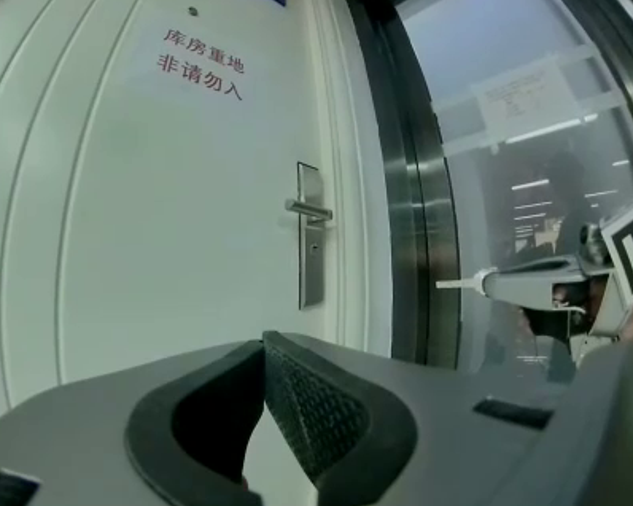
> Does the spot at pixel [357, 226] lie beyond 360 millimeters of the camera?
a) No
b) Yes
b)
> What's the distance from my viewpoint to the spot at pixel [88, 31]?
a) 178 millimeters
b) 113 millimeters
a)
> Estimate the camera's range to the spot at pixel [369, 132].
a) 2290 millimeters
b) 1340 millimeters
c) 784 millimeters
c)
